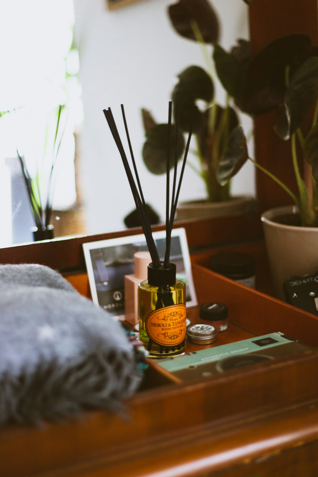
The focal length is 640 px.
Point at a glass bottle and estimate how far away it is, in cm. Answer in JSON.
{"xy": [162, 312], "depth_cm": 68.5}
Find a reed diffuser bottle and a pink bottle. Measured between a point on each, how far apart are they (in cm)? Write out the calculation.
Reed diffuser bottle: at (160, 273), depth ≈ 69.2 cm
Pink bottle: at (134, 285), depth ≈ 77.2 cm
Offset across the image ≈ 3.7 cm
Depth offset = 77.2 - 69.2 = 8.0 cm
Straight-line distance = sqrt(offset across the image^2 + depth offset^2) = sqrt(3.7^2 + 8.0^2) = 8.8 cm
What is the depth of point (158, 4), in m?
1.014
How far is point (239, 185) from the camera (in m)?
1.063
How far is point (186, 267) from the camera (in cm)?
85.9
